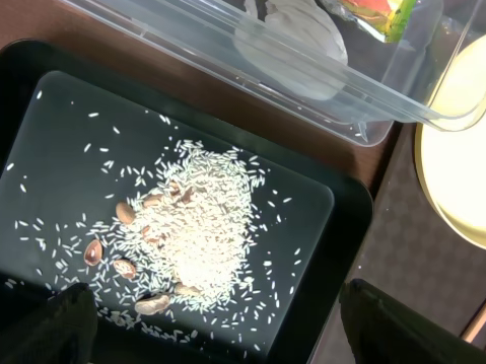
Which side of the fingers is the black tray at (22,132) on, and how far over in centimetres? Number only. Count right as positive.
-14.1
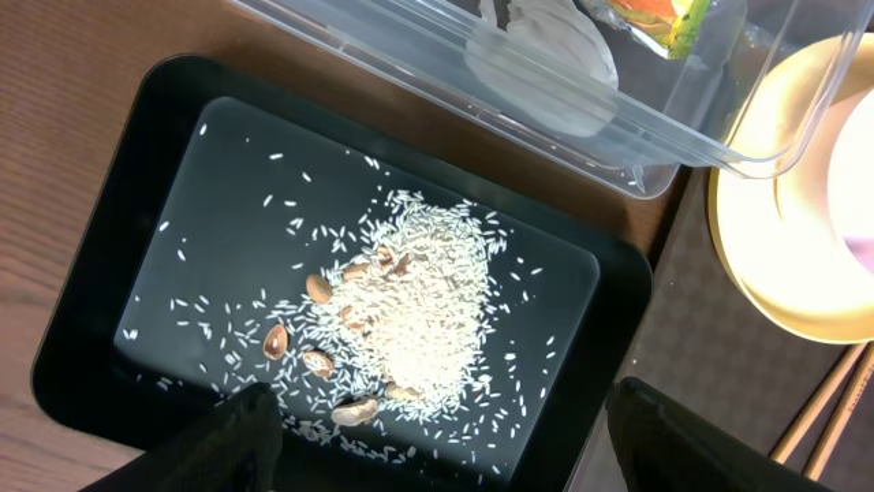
Which side of the fingers is the black tray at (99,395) on, and how far over in centimetres? Number only. Positive means right.
-18.2
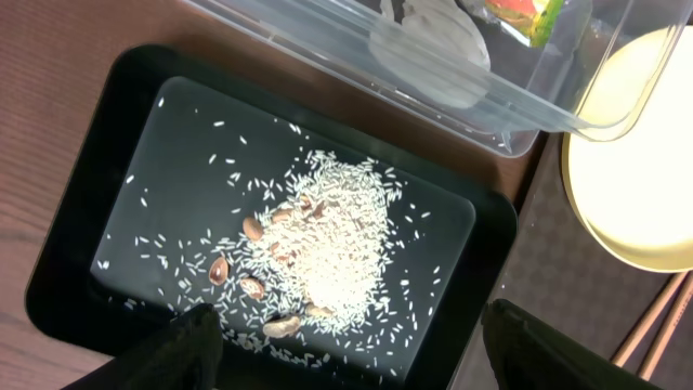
Which side of the fingers is the black tray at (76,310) on, and how far over in centimetres? Number only. Positive means right.
-18.3
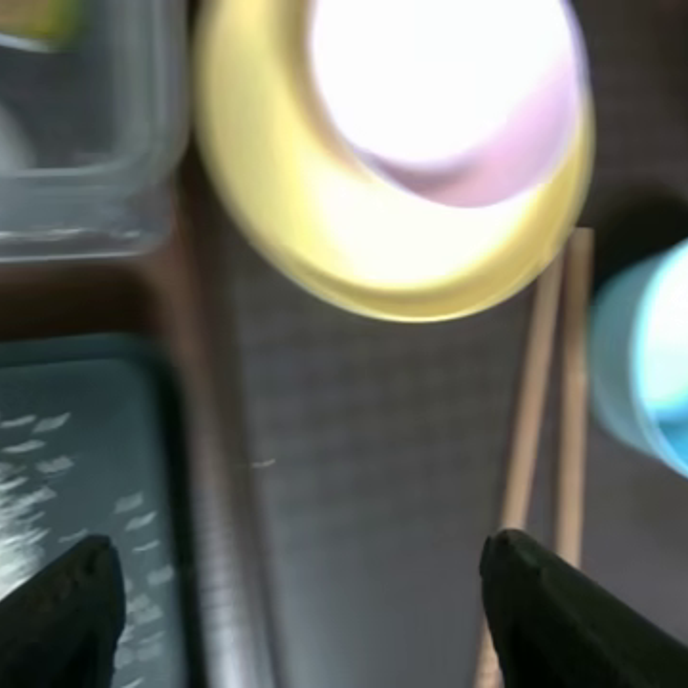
Which side of the fingers is the yellow plate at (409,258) on, and how far over in centimetres? Number only. Positive means right.
+5.3
